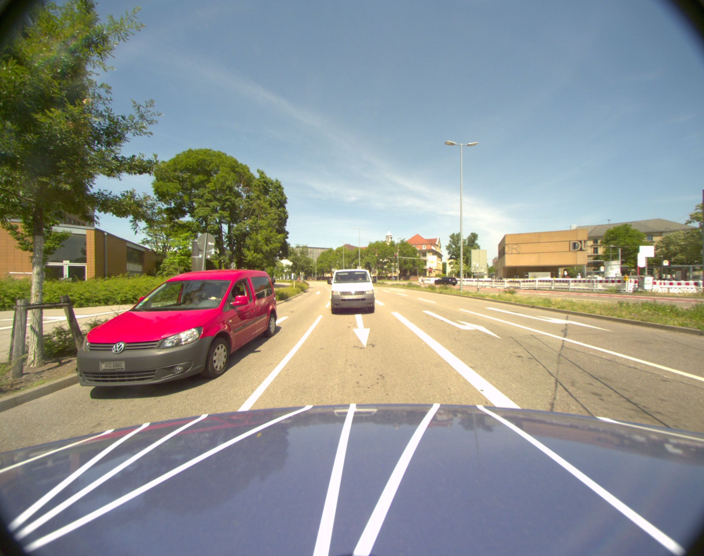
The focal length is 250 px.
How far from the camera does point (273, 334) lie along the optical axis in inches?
271

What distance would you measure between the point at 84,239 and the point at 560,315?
30318 mm

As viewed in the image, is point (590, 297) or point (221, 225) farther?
point (221, 225)

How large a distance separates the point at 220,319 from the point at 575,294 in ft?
84.9

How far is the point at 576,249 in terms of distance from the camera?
3285 centimetres

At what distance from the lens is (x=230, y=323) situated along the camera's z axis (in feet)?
14.7

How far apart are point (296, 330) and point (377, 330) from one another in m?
2.62

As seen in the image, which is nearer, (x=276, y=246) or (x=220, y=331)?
(x=220, y=331)

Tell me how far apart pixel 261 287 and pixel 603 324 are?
10.2 meters

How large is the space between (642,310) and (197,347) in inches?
562

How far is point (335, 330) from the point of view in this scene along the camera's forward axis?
7878mm

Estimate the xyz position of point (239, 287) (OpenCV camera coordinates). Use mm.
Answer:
(-2433, 145, 5306)

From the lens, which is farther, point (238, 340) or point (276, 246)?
point (276, 246)

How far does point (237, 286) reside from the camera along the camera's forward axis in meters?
5.11

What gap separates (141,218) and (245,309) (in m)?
2.70

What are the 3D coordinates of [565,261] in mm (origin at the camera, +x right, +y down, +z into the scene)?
(28514, -2552, 33153)

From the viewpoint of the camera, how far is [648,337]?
6132 mm

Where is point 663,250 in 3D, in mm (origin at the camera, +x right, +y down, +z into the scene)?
(98828, -9766, 78811)

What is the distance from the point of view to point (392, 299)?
18.6 m

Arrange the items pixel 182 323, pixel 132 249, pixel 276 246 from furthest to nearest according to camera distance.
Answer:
pixel 132 249
pixel 276 246
pixel 182 323

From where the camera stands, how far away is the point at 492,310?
11.4m

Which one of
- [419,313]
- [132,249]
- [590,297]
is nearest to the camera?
[419,313]

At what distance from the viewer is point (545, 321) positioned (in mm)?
8358
